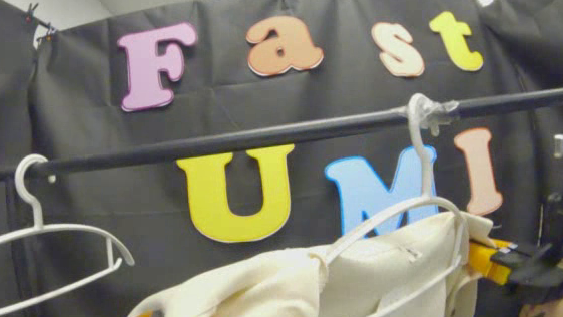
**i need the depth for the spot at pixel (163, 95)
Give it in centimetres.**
88cm

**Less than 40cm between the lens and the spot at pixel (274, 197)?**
No

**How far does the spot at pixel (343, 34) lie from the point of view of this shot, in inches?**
38in

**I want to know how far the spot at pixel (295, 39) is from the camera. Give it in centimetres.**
96cm

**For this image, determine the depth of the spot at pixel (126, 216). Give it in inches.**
31in

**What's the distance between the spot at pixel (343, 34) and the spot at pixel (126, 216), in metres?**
0.92m

